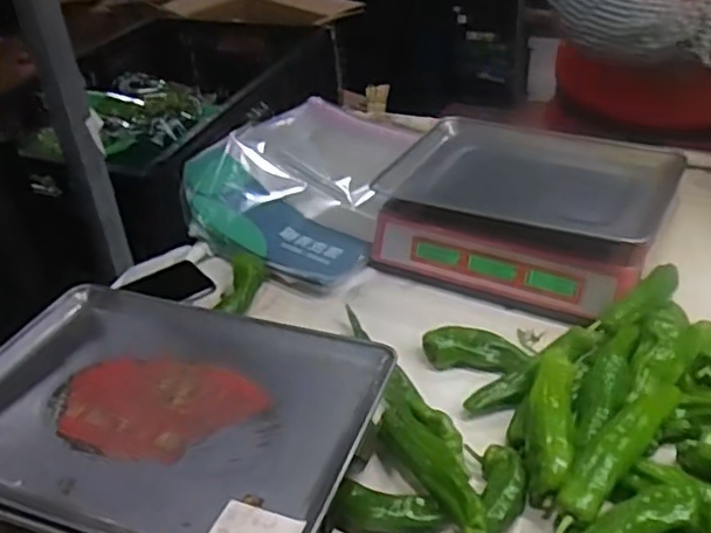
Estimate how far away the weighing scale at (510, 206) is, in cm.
90.0
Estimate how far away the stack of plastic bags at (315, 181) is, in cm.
100.6
